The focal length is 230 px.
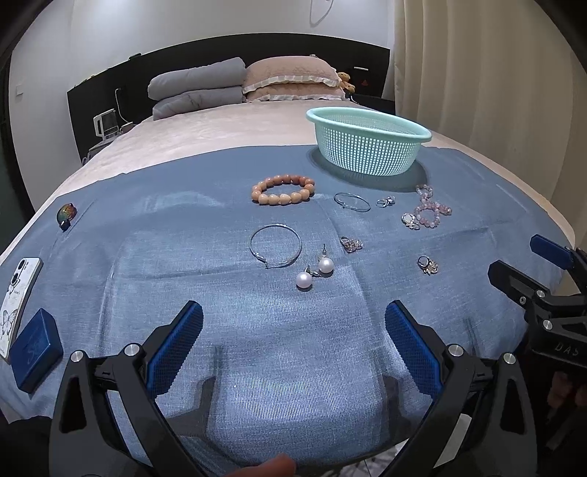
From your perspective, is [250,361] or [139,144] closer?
[250,361]

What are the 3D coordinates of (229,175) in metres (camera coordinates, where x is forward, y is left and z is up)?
(0.305, 0.090, 0.091)

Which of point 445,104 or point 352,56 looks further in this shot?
point 352,56

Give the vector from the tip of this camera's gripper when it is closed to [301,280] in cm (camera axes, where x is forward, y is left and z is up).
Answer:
(2.8, -0.6, 0.6)

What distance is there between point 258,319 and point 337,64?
2.054m

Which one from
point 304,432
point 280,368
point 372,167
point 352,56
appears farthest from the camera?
point 352,56

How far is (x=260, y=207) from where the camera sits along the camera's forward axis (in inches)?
9.46

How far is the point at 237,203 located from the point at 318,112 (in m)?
0.234

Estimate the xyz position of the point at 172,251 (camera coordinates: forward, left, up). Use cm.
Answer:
(18.5, 11.0, -1.1)

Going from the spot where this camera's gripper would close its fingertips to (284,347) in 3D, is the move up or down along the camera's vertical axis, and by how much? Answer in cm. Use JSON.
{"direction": "down", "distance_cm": 3.3}

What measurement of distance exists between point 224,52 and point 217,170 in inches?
64.49

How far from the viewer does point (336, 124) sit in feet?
0.840

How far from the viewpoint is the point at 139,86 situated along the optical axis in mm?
1157

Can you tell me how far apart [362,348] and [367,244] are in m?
0.095

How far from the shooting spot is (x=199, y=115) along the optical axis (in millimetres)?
910

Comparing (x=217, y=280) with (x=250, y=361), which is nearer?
(x=250, y=361)

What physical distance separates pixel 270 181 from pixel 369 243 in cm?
14.6

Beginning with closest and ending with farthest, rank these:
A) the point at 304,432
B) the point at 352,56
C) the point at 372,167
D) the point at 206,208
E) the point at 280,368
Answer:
the point at 304,432 → the point at 280,368 → the point at 206,208 → the point at 372,167 → the point at 352,56

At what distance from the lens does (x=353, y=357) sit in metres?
0.124

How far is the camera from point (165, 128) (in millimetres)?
739

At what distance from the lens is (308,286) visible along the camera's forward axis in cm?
15.9

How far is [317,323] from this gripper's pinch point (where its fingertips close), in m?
0.029

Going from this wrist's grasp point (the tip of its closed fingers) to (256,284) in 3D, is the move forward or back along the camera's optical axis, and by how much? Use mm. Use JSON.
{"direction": "forward", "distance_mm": 32}

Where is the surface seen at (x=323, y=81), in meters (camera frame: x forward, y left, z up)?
(1.213, -0.204, 1.043)

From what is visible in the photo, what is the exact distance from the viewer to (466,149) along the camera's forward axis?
56.4cm

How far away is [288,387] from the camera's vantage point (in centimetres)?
11.0

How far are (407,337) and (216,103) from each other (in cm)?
146.4
